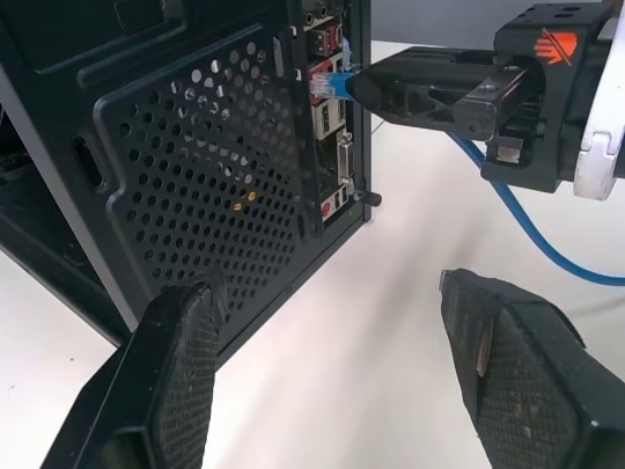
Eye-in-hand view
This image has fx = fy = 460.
Tell me how far into the scene the spot at pixel [112, 60] sits, measured from the camera. Measure in millimeters. Digits only.
152
Find the distance between the spot at pixel [516, 440] and the camera. Measure in millimeters. Digits only.
70
In the actual world, the spot at pixel [315, 253] is how far from the spot at pixel [188, 178], in millimeters? Digits only.
130
